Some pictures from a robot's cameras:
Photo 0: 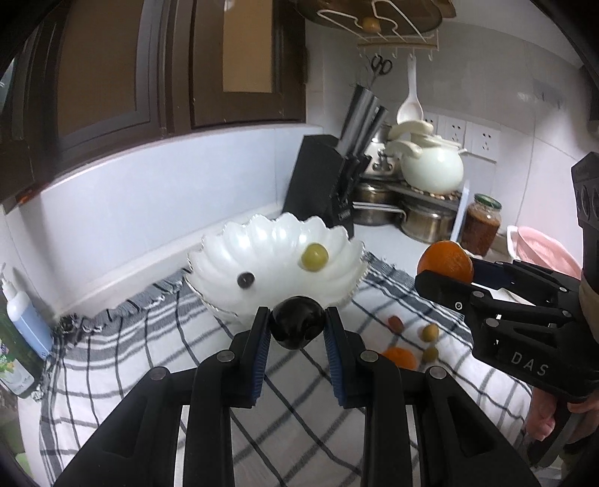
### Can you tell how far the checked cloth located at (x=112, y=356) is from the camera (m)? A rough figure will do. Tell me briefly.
It's roughly 0.24 m from the lens.

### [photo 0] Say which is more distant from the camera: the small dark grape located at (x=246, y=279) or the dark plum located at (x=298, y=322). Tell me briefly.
The small dark grape is farther.

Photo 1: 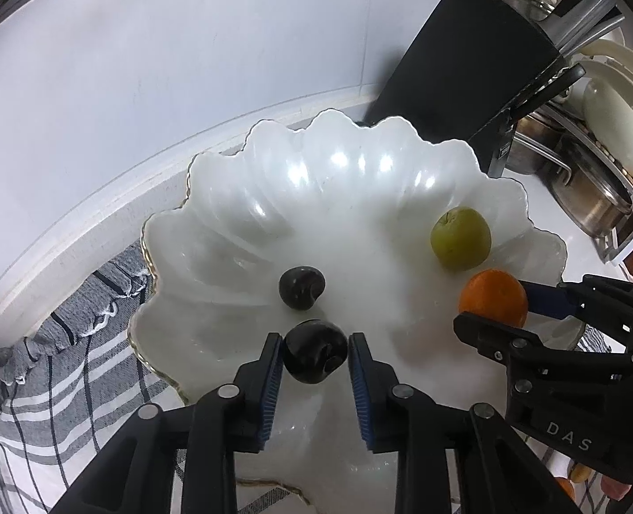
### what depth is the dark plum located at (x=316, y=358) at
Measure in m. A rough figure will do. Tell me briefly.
Depth: 0.10 m.

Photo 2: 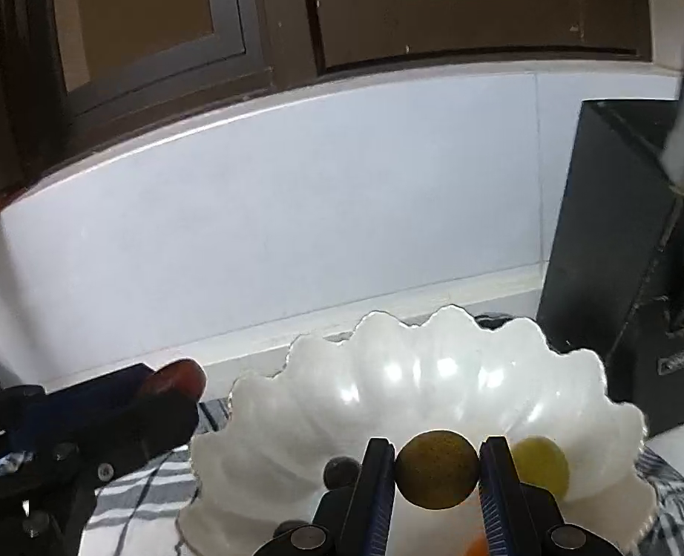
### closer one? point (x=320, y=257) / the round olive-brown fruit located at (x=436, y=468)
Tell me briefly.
It's the round olive-brown fruit located at (x=436, y=468).

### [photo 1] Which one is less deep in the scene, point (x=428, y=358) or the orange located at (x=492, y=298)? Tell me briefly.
That would be the orange located at (x=492, y=298).

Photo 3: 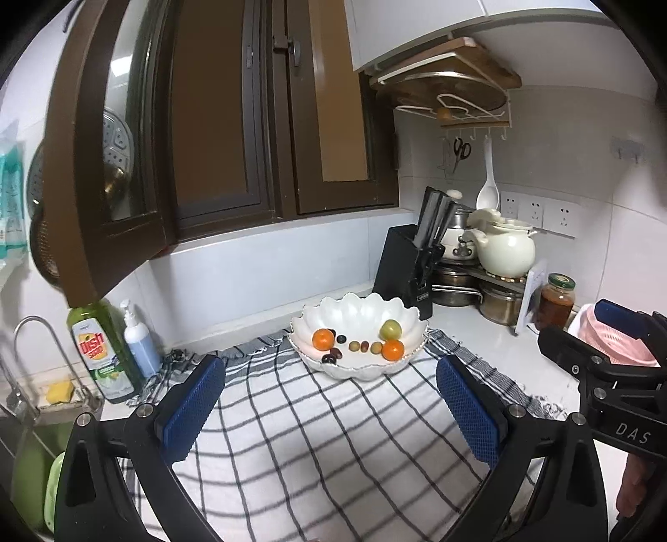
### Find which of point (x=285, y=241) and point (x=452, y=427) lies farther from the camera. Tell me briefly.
Looks like point (x=285, y=241).

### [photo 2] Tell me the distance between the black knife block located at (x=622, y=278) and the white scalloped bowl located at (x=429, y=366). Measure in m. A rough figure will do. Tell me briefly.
About 0.17 m.

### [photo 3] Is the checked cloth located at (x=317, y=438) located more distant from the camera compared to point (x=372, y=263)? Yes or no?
No.

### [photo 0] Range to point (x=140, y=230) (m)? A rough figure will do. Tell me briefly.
Roughly 0.34 m.

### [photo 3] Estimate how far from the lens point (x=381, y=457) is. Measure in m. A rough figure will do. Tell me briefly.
I'd say 0.29 m.

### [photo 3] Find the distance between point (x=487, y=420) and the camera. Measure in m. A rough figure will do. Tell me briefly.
It's about 0.06 m away.

